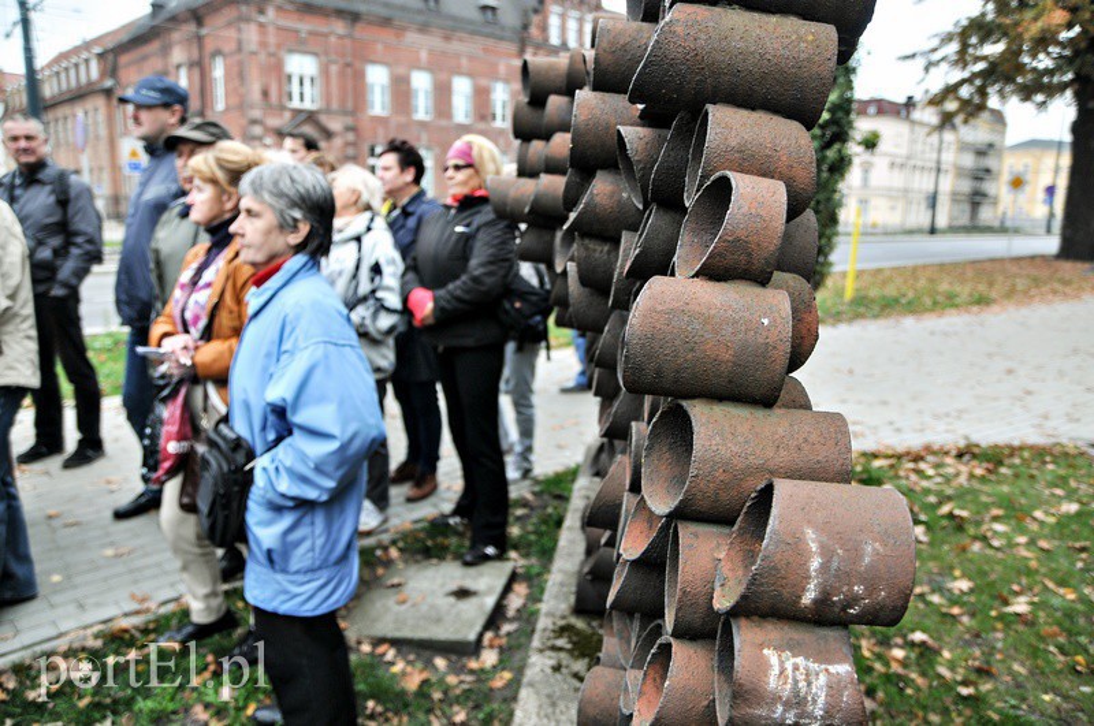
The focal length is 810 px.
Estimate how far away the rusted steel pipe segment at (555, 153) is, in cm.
276.4
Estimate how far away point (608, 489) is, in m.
2.250
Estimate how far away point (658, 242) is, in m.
1.651
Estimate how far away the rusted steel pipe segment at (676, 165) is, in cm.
157.5
